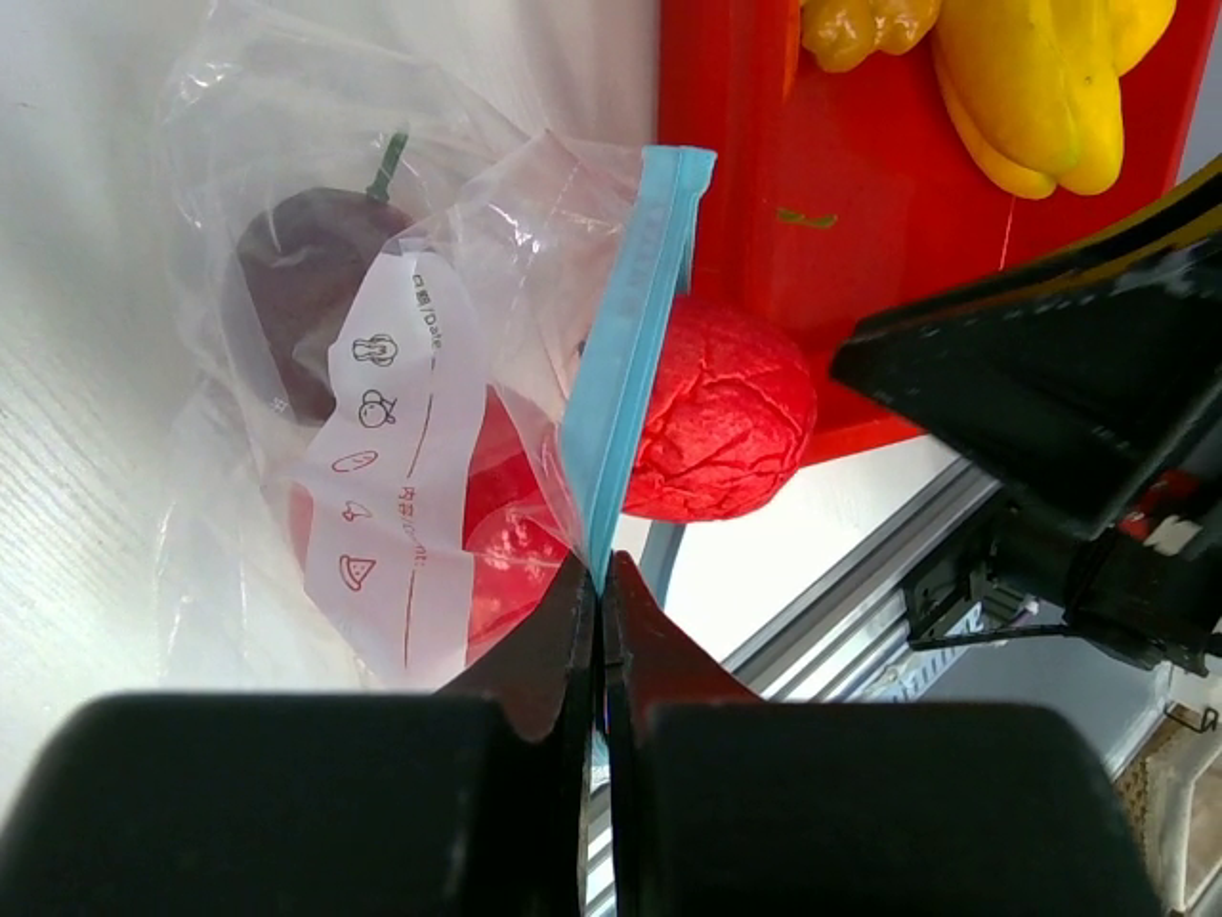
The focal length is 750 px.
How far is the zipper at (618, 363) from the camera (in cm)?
13.2
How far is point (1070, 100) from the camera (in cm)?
32.1
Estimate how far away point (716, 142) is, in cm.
24.9
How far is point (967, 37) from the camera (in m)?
0.319
